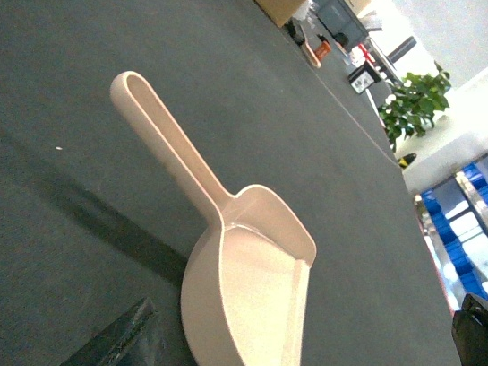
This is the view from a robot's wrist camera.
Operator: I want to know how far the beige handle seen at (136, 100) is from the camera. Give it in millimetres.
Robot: 247 mm.
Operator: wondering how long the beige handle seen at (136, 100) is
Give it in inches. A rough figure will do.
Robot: 5 in.
